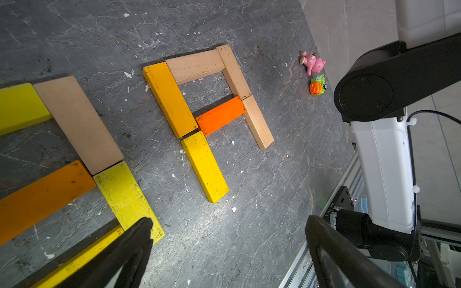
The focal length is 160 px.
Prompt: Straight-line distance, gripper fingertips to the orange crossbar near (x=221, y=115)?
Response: 0.171 m

